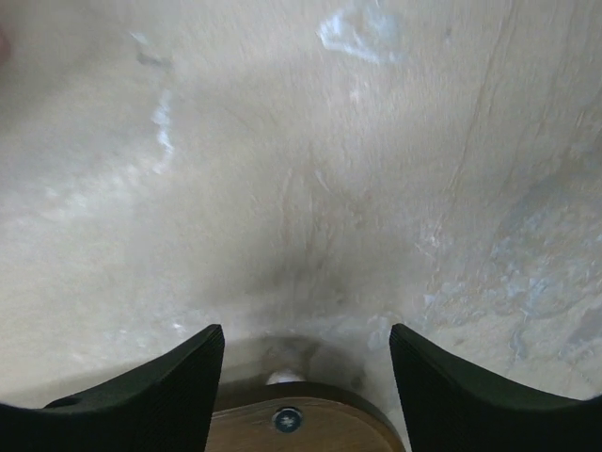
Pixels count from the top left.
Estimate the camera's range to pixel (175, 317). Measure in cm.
17.3 centimeters.

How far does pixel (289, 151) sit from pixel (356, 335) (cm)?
8.5 centimeters.

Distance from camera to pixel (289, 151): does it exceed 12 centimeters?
Yes.

